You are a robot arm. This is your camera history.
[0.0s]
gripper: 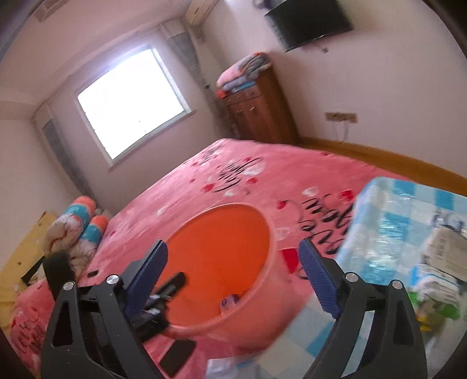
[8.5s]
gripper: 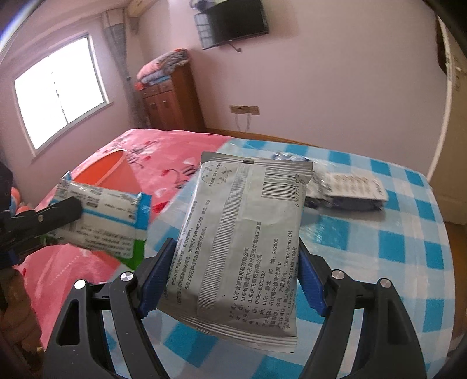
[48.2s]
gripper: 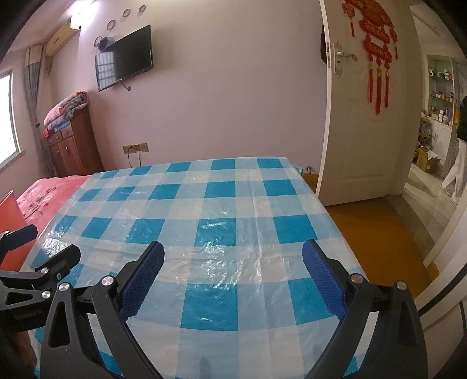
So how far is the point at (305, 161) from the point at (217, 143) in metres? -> 0.75
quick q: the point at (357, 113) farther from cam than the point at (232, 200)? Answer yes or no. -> Yes
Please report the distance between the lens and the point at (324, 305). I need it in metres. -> 0.15
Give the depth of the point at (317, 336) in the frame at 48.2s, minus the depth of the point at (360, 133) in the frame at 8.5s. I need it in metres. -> -0.96
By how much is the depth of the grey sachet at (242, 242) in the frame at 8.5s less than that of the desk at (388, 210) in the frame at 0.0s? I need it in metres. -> 0.15
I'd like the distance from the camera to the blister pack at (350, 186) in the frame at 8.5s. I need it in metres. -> 0.26
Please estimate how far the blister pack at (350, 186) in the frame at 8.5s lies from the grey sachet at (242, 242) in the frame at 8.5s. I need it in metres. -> 0.25
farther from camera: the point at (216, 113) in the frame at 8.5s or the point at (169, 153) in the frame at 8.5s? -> point at (216, 113) in the frame at 8.5s
